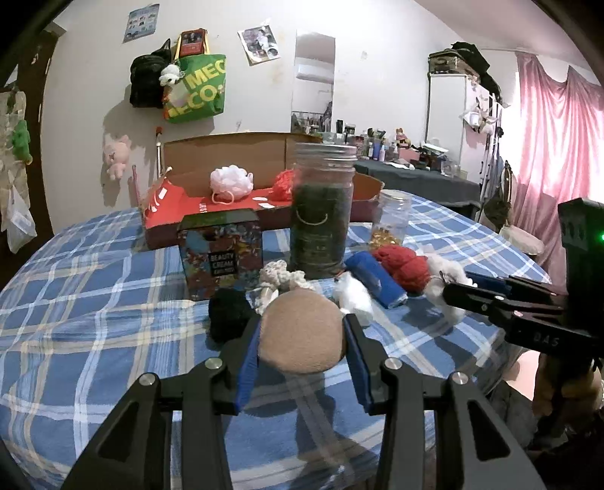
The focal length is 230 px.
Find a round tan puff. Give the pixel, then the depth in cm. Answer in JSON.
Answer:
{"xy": [302, 332], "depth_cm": 10.4}

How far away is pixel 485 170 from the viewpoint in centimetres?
149.9

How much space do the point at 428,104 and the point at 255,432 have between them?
7.875 ft

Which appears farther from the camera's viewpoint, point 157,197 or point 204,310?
point 157,197

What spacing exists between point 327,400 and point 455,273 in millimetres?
145

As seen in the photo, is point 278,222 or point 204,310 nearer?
point 204,310

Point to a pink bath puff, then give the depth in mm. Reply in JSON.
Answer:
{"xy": [230, 181], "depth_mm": 408}

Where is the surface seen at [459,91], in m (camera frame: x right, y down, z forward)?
(1.291, -1.393, 1.169)

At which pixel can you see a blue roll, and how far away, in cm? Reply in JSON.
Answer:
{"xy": [377, 277], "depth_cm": 20.8}

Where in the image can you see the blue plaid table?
[94,320]

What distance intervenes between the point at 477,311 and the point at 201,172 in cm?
52.2

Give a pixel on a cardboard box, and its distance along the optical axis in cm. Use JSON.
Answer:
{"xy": [226, 150], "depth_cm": 44.7}

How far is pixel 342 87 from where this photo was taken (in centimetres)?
125.8

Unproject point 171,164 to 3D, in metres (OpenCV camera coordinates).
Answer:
(-0.279, -0.208, 0.405)

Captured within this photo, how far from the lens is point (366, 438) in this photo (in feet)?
0.306

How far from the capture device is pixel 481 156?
1.435 metres

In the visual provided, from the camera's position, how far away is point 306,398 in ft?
0.382

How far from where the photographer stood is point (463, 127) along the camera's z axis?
128.8 cm

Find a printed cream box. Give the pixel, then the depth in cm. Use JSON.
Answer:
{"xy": [221, 254], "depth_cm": 17.6}

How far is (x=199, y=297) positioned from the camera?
18.6 centimetres

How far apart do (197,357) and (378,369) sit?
11.7 centimetres

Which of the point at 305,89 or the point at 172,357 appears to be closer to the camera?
the point at 172,357

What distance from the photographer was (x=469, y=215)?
1435 millimetres
